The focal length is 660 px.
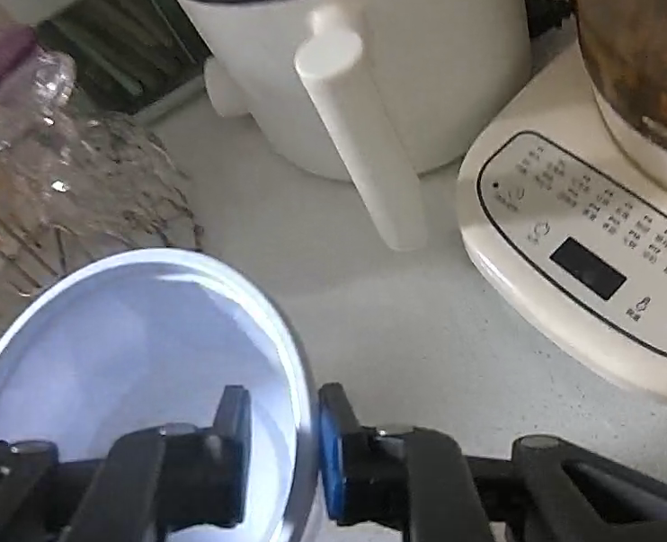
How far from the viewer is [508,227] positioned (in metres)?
0.27

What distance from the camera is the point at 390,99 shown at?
281 mm

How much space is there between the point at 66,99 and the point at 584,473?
0.850ft

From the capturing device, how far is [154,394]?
189mm

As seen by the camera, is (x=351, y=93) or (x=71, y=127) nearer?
(x=351, y=93)

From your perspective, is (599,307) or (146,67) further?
(146,67)

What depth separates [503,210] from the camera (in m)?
0.27

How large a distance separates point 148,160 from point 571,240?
19.5 cm

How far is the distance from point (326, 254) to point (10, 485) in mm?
264

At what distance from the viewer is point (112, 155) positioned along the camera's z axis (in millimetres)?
299

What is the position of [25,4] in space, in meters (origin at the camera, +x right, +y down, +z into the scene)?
(-0.180, -0.157, 0.339)

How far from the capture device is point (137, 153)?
305mm

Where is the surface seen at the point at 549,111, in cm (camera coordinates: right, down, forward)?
(10.1, -7.2, 29.1)

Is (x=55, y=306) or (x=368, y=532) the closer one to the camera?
(x=55, y=306)

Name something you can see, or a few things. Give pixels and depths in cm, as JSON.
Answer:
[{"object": "bowl", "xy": [124, 351], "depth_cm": 18.6}]

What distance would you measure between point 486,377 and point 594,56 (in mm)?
140

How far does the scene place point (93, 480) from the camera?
0.08 meters

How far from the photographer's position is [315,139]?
324 millimetres
